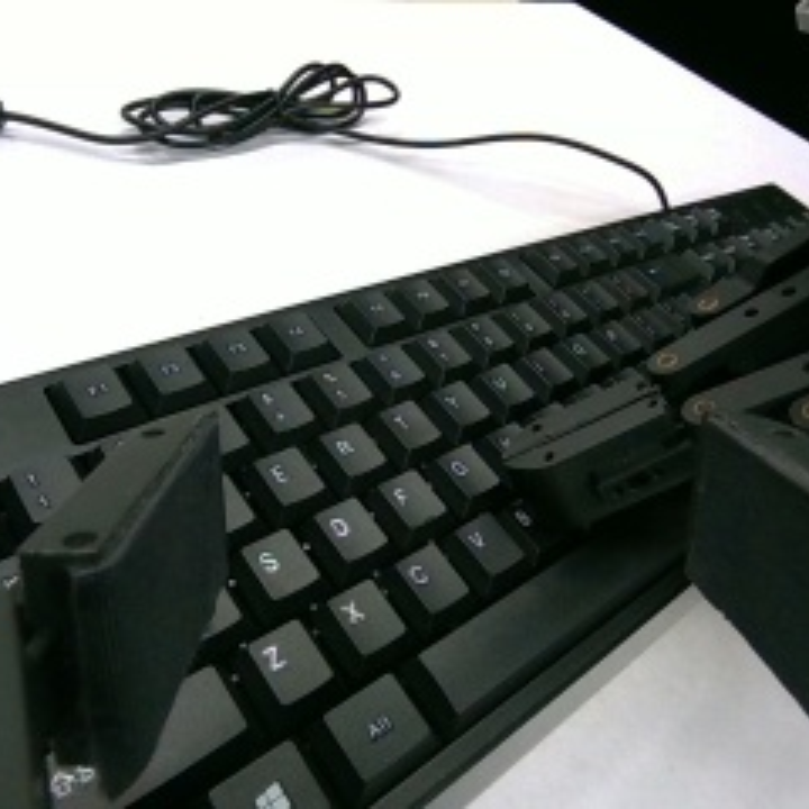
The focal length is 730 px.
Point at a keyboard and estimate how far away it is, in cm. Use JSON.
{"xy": [423, 608], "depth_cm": 16.0}
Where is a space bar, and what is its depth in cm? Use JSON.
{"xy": [487, 658], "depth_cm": 15.7}
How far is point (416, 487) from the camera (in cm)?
18.1
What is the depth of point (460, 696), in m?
0.15
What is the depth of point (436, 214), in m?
0.32
